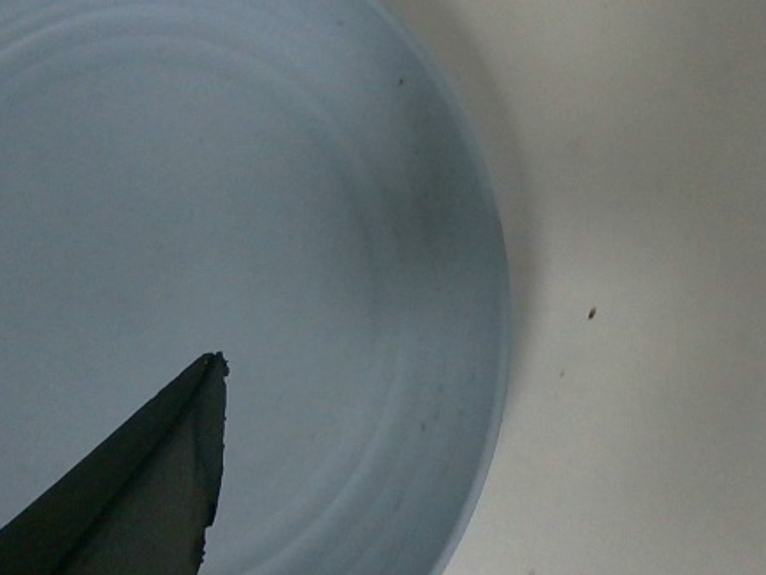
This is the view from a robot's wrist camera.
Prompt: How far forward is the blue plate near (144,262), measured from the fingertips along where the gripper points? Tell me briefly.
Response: Approximately 9.1 cm.

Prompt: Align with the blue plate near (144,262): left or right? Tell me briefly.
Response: Going by the photo, left.

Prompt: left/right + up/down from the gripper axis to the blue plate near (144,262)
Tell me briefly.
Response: Shift 9.0 cm to the left and 4.8 cm down.

